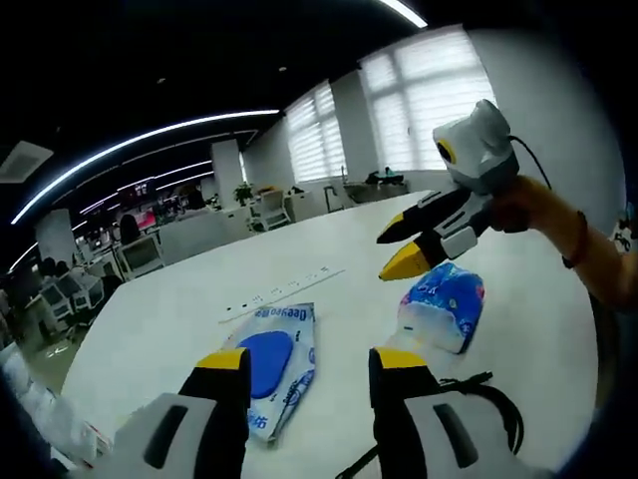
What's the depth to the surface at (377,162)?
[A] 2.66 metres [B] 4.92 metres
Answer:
A
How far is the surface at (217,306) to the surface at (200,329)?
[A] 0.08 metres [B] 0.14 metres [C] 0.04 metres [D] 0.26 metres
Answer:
A
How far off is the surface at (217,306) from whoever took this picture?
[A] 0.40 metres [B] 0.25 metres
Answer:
A
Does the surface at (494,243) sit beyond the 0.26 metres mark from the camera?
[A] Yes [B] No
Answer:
A
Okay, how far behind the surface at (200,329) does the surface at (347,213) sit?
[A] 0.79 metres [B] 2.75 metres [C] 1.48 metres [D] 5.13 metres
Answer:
A
